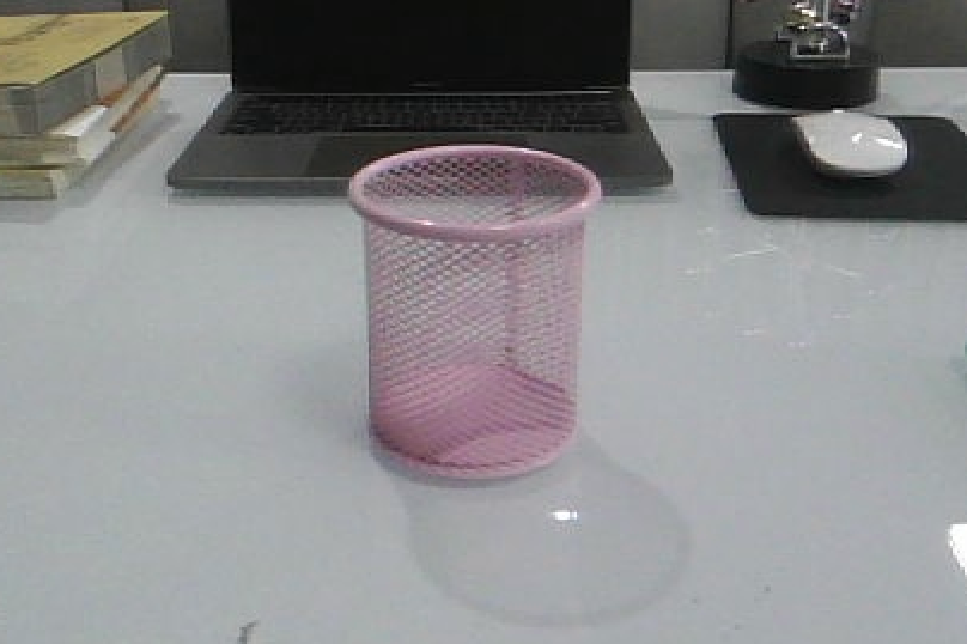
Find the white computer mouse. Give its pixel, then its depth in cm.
(838, 144), 70.5 cm
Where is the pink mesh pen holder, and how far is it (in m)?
(477, 254), 0.385 m
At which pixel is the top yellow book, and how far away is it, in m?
(15, 80), 0.687 m
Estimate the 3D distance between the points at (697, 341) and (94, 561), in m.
0.274
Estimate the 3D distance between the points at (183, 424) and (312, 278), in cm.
14.8
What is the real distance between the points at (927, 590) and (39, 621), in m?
0.274
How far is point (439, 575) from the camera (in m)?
0.377
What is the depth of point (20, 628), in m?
0.355
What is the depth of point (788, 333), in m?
0.530
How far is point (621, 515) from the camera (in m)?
0.405
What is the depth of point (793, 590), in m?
0.368
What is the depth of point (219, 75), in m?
1.236
